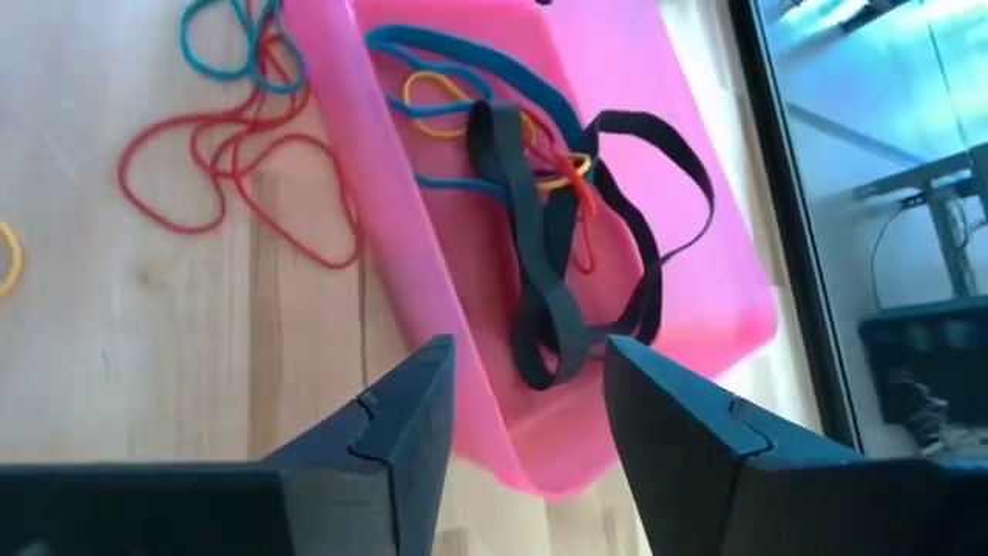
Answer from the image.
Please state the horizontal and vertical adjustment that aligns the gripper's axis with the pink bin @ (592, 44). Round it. 5 cm to the right, 8 cm up
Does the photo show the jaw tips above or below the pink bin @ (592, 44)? below
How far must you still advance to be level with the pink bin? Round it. 24 cm
